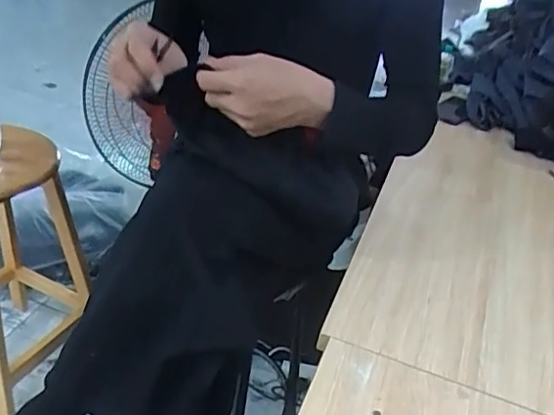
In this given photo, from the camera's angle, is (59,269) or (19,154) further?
(59,269)

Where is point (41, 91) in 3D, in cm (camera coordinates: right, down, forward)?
(-107.7, -53.2, 263.4)

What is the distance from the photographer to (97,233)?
5.412ft

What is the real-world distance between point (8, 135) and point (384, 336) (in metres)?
0.879

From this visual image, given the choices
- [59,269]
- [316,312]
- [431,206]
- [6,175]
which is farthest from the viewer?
[59,269]

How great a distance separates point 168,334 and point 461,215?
0.476 meters

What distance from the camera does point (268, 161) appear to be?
0.728 m

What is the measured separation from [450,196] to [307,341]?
0.703m

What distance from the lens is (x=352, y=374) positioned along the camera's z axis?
59.2cm

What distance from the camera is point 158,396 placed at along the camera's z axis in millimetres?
718

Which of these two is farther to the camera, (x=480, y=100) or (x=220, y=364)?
(x=480, y=100)

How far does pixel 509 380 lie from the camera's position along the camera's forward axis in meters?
0.610

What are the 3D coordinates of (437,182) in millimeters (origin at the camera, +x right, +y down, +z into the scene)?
(273, -43, 965)

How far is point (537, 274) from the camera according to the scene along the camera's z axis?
0.774 meters

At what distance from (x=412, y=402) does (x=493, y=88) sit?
2.768ft

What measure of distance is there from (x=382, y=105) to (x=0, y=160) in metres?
0.766

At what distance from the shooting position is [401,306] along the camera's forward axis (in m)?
0.676

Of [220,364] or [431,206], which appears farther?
[431,206]

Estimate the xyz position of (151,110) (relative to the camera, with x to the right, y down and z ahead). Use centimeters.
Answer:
(-27.7, -21.4, 127.1)

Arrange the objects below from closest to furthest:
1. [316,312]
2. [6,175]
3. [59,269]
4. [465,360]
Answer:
[465,360], [6,175], [316,312], [59,269]

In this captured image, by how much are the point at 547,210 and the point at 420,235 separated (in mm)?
250

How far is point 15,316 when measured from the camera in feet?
5.176

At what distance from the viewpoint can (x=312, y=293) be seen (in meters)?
1.410
